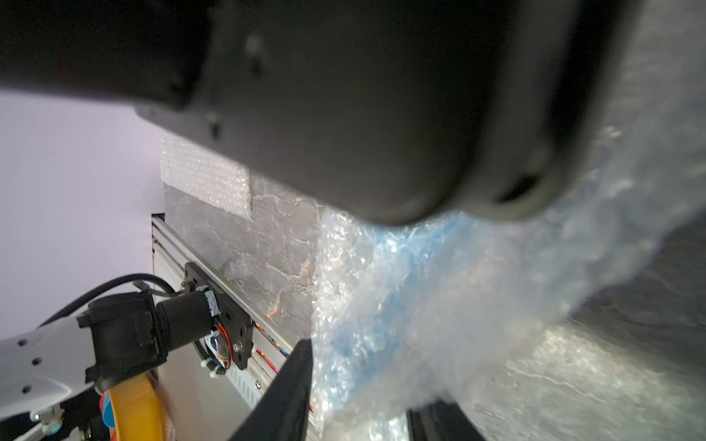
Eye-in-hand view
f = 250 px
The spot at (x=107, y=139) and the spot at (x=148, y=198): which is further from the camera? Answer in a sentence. Of the pair the spot at (x=107, y=139) and the spot at (x=148, y=198), the one farther out is the spot at (x=148, y=198).
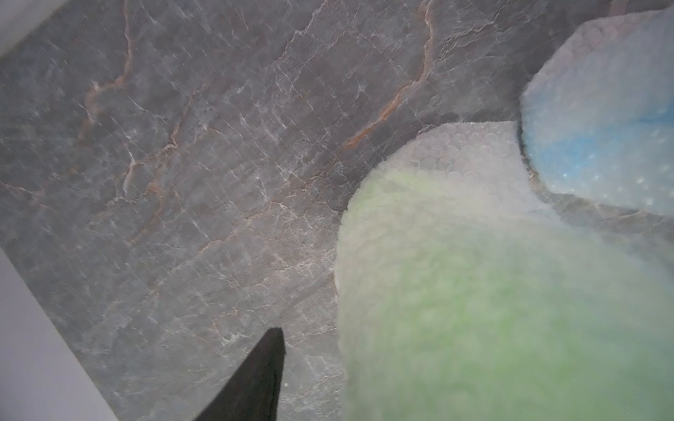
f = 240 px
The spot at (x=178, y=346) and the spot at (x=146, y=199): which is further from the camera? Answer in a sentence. Of the pair the spot at (x=178, y=346) and the spot at (x=146, y=199), the one farther out is the spot at (x=178, y=346).
